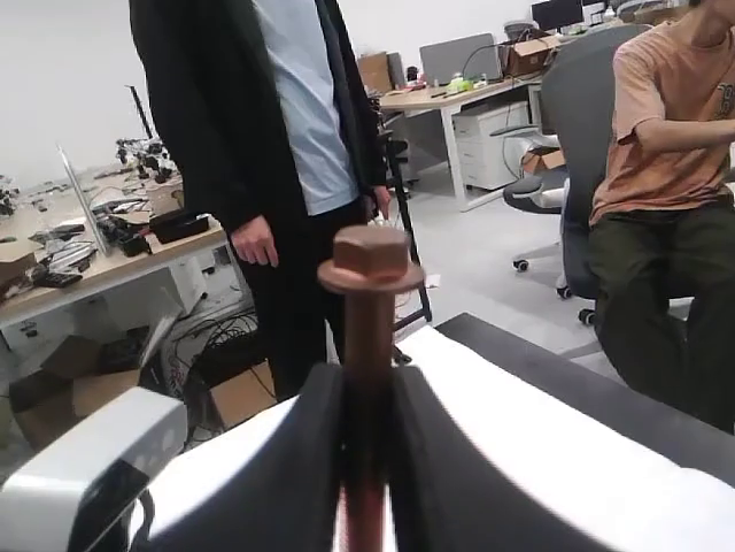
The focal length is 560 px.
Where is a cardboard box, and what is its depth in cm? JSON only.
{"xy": [524, 58], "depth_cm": 335.0}
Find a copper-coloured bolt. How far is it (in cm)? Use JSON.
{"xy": [371, 269], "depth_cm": 10.3}
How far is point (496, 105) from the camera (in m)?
3.47
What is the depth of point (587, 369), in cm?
69.3
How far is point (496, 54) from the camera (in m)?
3.39
